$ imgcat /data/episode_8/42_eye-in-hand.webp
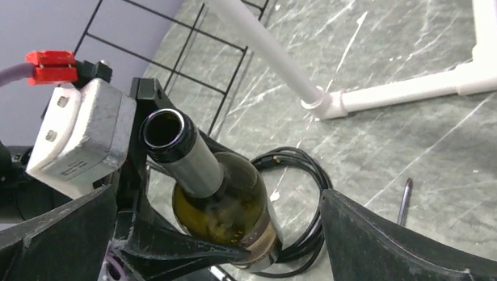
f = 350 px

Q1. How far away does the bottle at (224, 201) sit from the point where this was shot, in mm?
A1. 249

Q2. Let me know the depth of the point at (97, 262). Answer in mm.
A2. 126

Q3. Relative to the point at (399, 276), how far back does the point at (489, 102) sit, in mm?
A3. 304

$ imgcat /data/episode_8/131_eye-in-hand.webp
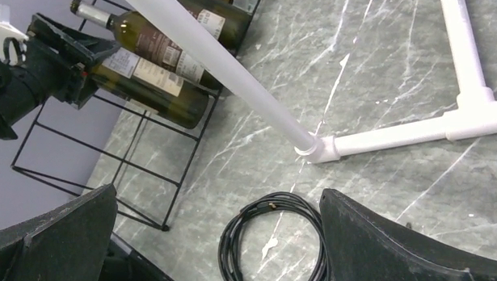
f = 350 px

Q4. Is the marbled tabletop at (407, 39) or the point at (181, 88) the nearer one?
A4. marbled tabletop at (407, 39)

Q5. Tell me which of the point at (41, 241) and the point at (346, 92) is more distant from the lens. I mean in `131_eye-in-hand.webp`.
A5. point at (346, 92)

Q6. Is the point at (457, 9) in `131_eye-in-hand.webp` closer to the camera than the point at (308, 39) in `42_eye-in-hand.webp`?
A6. Yes

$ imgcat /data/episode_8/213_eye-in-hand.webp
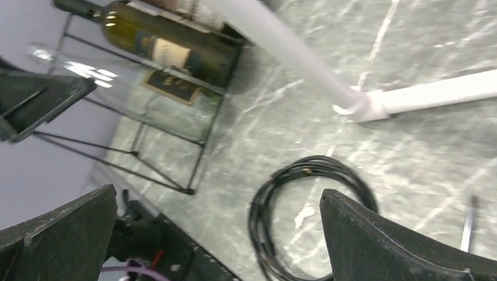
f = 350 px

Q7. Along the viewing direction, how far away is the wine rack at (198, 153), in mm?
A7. 594

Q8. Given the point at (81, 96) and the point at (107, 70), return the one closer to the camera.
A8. point at (81, 96)

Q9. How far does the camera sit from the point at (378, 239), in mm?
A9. 92

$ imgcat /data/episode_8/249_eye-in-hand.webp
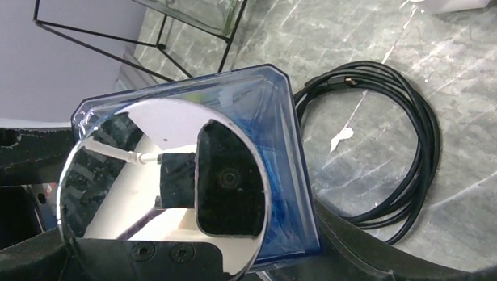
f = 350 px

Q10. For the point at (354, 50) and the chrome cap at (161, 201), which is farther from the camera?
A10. point at (354, 50)

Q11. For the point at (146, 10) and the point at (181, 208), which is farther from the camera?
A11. point at (146, 10)

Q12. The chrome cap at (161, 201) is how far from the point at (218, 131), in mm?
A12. 21

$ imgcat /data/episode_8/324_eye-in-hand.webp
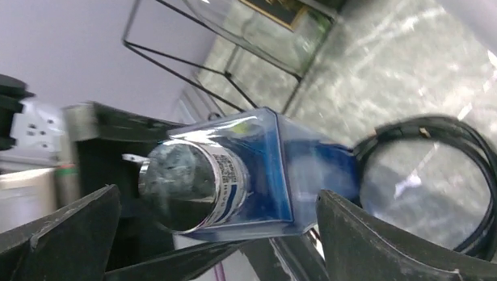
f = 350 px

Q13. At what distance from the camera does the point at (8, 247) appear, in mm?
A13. 78

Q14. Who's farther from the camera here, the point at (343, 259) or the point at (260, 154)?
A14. point at (260, 154)

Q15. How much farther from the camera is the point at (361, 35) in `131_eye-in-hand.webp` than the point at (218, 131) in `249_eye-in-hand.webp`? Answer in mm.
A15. 456

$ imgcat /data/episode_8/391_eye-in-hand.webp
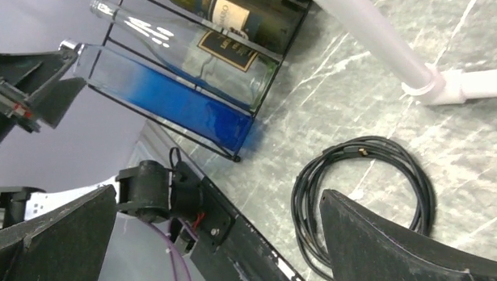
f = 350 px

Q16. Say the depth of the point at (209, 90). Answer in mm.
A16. 541

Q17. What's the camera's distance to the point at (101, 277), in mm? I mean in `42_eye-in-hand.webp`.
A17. 650

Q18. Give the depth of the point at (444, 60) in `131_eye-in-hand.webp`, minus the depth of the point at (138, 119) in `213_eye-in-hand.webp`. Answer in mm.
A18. -81

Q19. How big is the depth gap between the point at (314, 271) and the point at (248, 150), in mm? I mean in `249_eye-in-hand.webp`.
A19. 21

